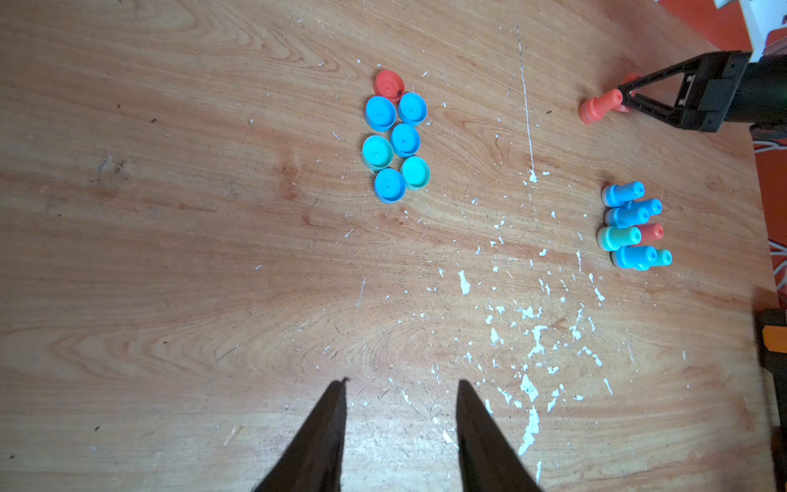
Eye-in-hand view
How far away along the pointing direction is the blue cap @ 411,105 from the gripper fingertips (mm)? ~212 millimeters
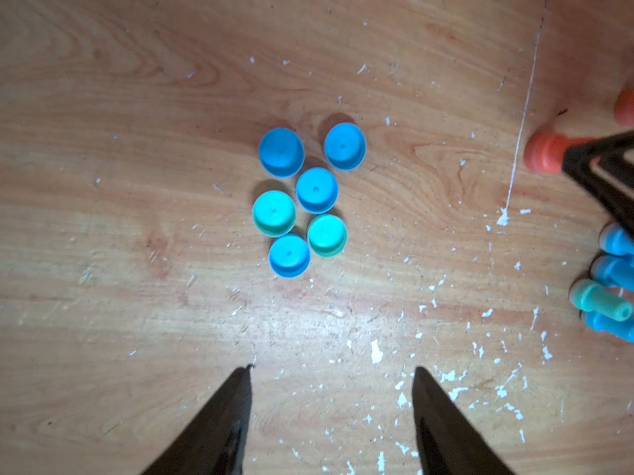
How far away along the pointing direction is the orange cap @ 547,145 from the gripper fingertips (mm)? ~132 millimeters
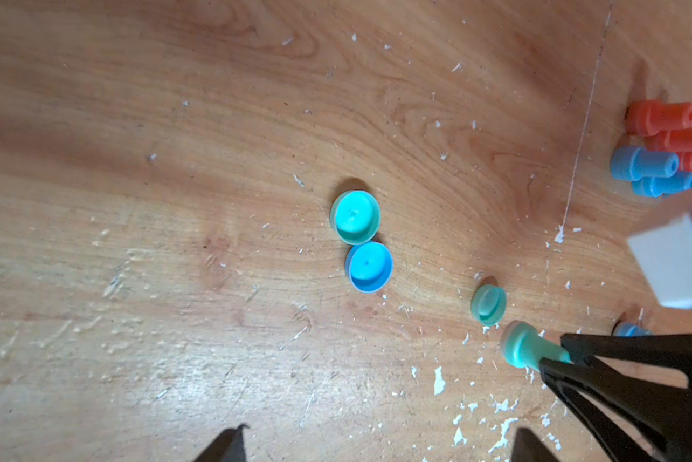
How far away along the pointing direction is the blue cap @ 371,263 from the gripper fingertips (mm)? ~113 millimeters
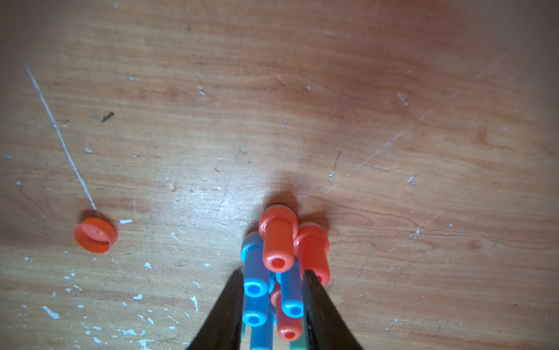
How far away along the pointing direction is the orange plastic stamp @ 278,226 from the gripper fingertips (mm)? ~29 millimeters
